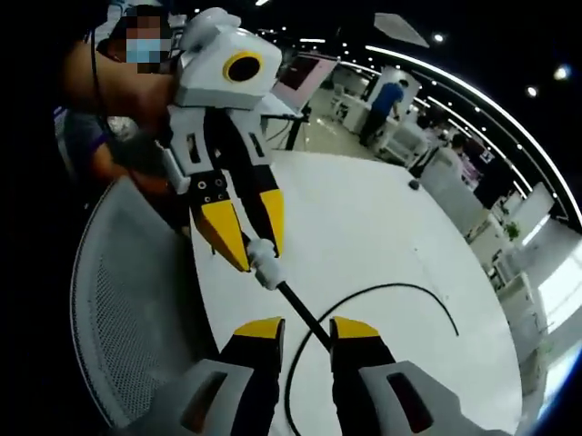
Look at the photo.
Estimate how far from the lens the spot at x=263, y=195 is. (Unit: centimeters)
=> 13.7
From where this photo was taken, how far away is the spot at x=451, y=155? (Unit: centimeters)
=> 171.5
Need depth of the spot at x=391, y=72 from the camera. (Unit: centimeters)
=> 374.6
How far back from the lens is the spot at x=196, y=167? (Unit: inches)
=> 4.3
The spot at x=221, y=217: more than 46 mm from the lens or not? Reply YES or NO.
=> YES
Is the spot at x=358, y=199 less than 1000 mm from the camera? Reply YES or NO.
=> YES
